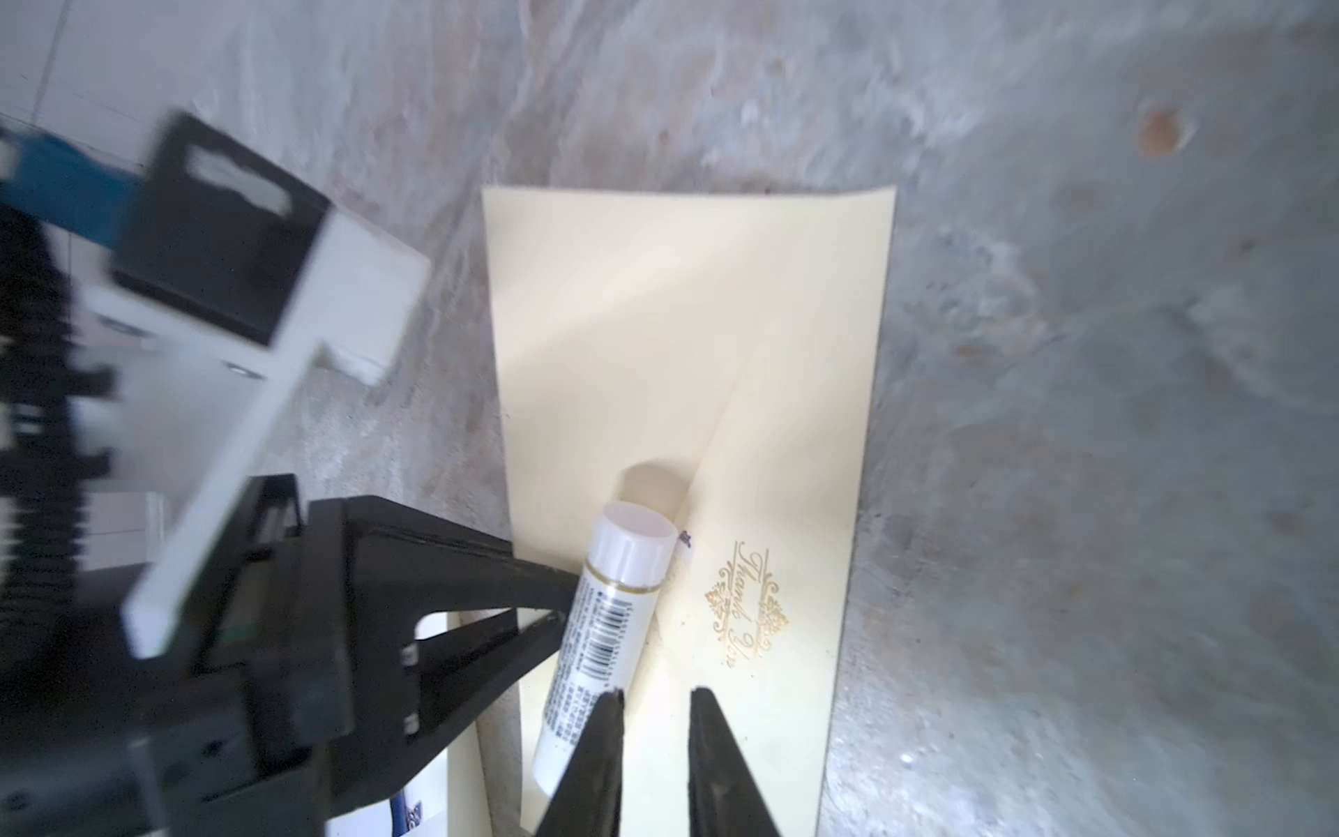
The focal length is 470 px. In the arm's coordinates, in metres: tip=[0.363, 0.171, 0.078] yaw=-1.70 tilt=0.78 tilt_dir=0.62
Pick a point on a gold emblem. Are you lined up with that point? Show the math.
Gold emblem: pixel (741, 600)
Spot straight below the gripper: (741, 644)
Error right in the image ≈ 0.000 m
Error up in the image ≈ 0.012 m
Image right, in the arm's axes = (cos(yaw), sin(yaw)) = (cos(-1.70), sin(-1.70)) = (-0.129, -0.992)
Image up, in the arm's axes = (-sin(yaw), cos(yaw)) = (0.992, -0.129)
Move = error right × image right + error up × image up = 0.000 × (-0.129, -0.992) + 0.012 × (0.992, -0.129) = (0.012, -0.002) m
Goal = tip + move = (0.363, 0.171) + (0.012, -0.002) = (0.375, 0.169) m
Distance to move = √(0.012² + (-0.002)²) = 0.012 m
Lined up (within 0.02 m)? 0.012 < 0.02, so yes
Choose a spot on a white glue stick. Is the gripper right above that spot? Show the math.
White glue stick: pixel (625, 568)
Spot straight below the gripper: (741, 644)
Error right in the image ≈ -0.026 m
Error up in the image ≈ 0.022 m
Image right, in the arm's axes = (cos(yaw), sin(yaw)) = (cos(-1.70), sin(-1.70)) = (-0.129, -0.992)
Image up, in the arm's axes = (-sin(yaw), cos(yaw)) = (0.992, -0.129)
Move = error right × image right + error up × image up = -0.026 × (-0.129, -0.992) + 0.022 × (0.992, -0.129) = (0.025, 0.023) m
Goal = tip + move = (0.363, 0.171) + (0.025, 0.023) = (0.388, 0.194) m
Distance to move = √(0.025² + 0.023²) = 0.034 m
Lined up (within 0.02 m)? 0.034 ≥ 0.02, so no
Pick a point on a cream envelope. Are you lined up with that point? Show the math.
Cream envelope: pixel (685, 318)
Spot straight below the gripper: (741, 644)
Error right in the image ≈ -0.016 m
Error up in the image ≈ 0.094 m
Image right, in the arm's axes = (cos(yaw), sin(yaw)) = (cos(-1.70), sin(-1.70)) = (-0.129, -0.992)
Image up, in the arm's axes = (-sin(yaw), cos(yaw)) = (0.992, -0.129)
Move = error right × image right + error up × image up = -0.016 × (-0.129, -0.992) + 0.094 × (0.992, -0.129) = (0.095, 0.004) m
Goal = tip + move = (0.363, 0.171) + (0.095, 0.004) = (0.458, 0.175) m
Distance to move = √(0.095² + 0.004²) = 0.095 m
Lined up (within 0.02 m)? 0.095 ≥ 0.02, so no
